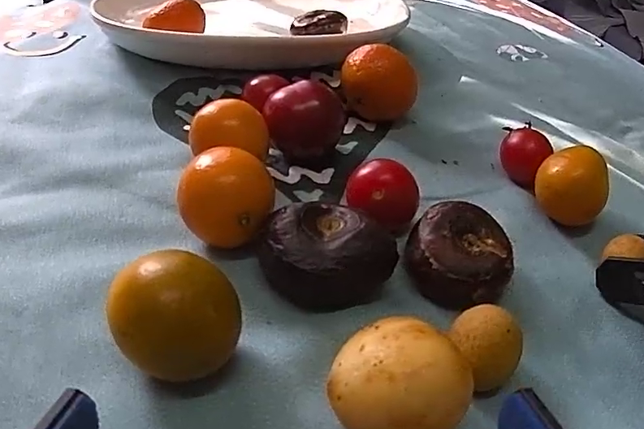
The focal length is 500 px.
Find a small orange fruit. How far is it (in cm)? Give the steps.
Pixel: (226, 187)
Edge pixels: (199, 238), (249, 153)
Span in the image = √((249 - 199)² + (238 - 153)²) = 99 px
Physical span ≈ 3.6 cm
Distance from the camera = focal length · physical span / span in the image = 500 · 3.6 / 99 = 18.2 cm
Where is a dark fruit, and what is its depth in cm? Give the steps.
Pixel: (456, 249)
Edge pixels: (412, 228), (507, 285)
Span in the image = √((507 - 412)² + (285 - 228)²) = 111 px
Physical span ≈ 4.1 cm
Distance from the camera = focal length · physical span / span in the image = 500 · 4.1 / 111 = 18.5 cm
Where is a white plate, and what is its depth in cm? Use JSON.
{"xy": [248, 3], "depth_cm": 43.3}
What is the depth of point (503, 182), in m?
0.25
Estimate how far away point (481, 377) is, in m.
0.14
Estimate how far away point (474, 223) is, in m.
0.18
